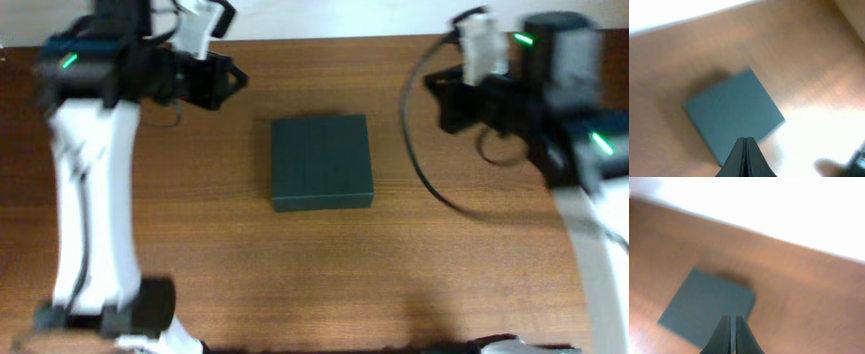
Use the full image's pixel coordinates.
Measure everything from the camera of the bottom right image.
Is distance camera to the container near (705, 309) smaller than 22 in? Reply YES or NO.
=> YES
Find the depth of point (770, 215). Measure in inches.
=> 21.7 in
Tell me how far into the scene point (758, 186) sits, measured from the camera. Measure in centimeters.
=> 47.7 cm
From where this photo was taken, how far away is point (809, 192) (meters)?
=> 0.431 m
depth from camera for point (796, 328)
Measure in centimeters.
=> 45.7 cm
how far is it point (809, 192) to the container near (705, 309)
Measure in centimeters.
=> 41.1 cm
